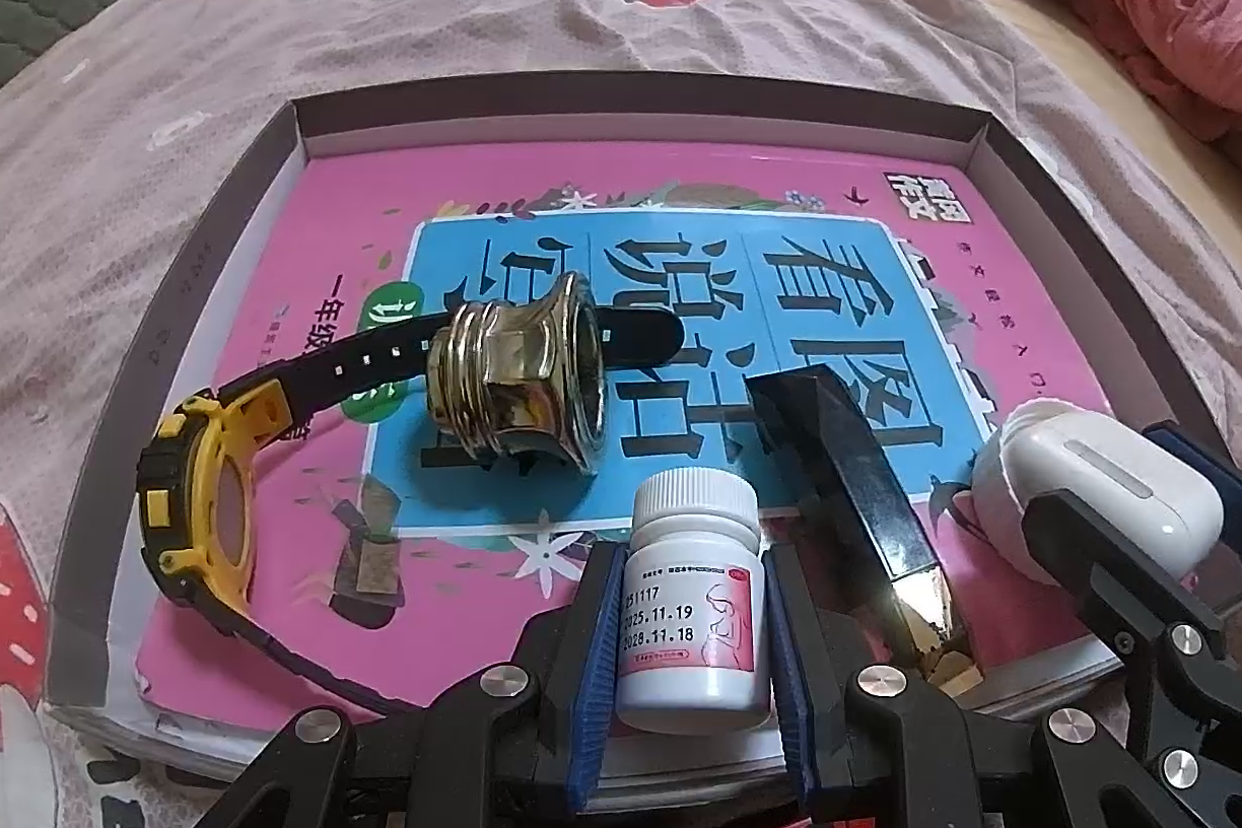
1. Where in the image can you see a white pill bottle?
(696, 598)
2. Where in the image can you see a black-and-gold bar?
(864, 506)
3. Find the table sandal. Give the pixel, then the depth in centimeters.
I don't see the table sandal anywhere in the frame.
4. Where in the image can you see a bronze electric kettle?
I'd need a view that shows the bronze electric kettle, and this one doesn't.
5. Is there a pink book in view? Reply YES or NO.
YES
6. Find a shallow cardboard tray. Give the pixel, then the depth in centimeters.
(610, 94), 22 centimetres
